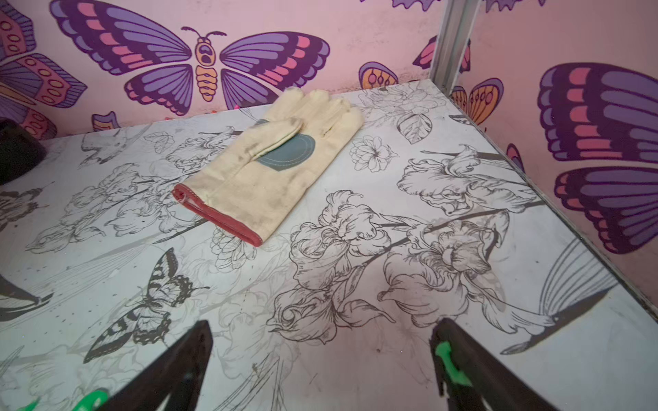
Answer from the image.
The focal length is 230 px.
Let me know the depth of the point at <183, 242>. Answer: 22.8 cm
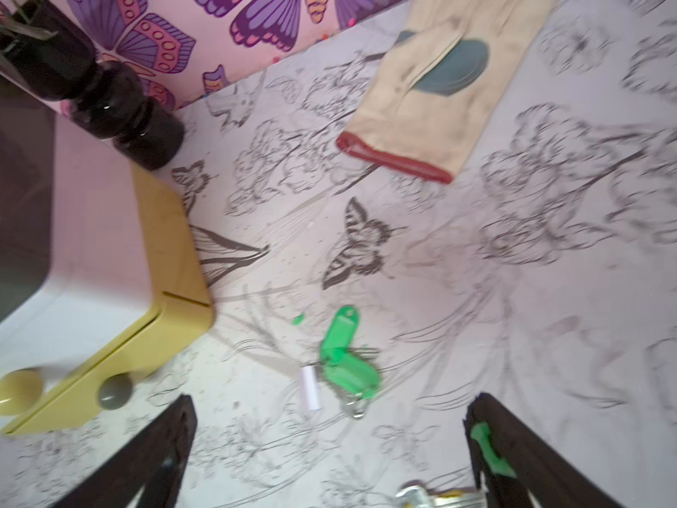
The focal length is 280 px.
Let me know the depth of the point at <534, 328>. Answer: 20.2 cm
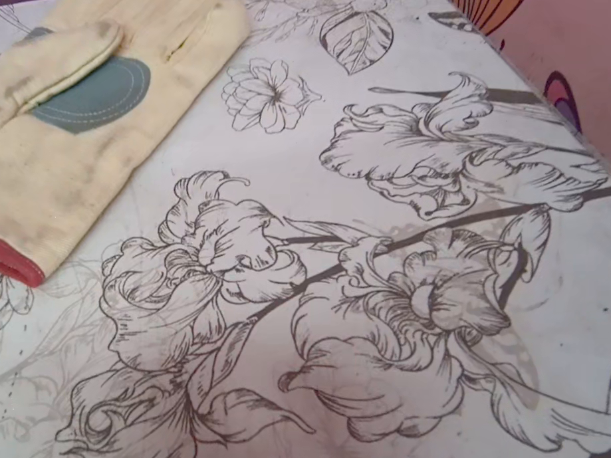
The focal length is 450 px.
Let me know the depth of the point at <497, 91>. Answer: 29.3 cm
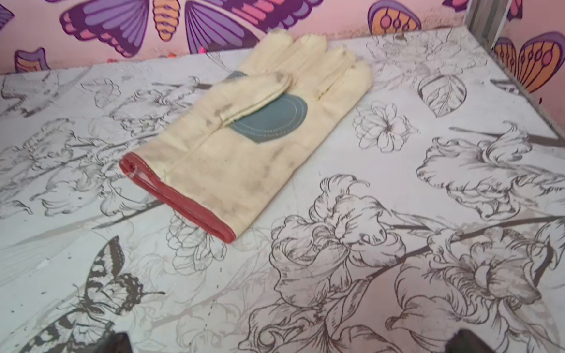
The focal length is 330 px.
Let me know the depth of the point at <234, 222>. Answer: 23.3 cm
